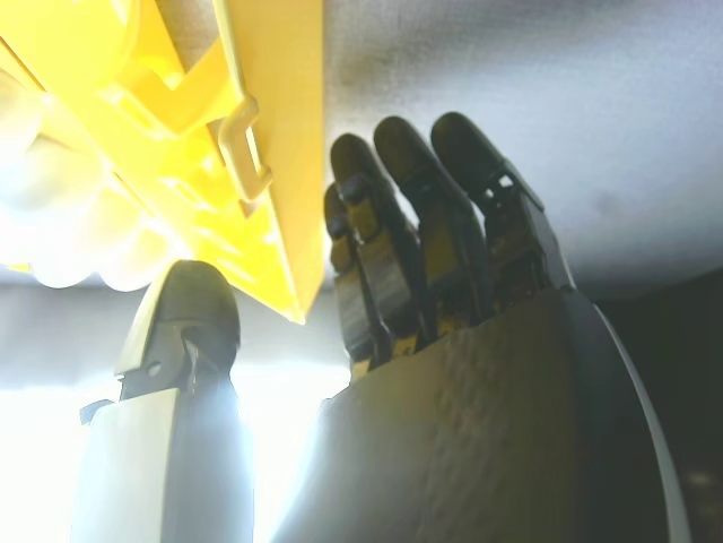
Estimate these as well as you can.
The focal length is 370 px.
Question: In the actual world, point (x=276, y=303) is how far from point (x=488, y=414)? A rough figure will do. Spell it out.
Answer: Two hundred nine millimetres.

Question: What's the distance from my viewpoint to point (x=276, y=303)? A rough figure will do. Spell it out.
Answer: Two hundred fifty-one millimetres.

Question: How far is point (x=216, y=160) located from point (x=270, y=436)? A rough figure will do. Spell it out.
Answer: Three hundred fifty-two millimetres.

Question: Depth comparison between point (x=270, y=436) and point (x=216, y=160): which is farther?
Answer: Point (x=270, y=436).

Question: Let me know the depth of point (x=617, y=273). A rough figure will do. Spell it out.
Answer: Three hundred eighty-seven millimetres.

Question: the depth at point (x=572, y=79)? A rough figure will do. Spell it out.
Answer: One hundred forty-nine millimetres.

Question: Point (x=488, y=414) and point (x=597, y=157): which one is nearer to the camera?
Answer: Point (x=488, y=414).

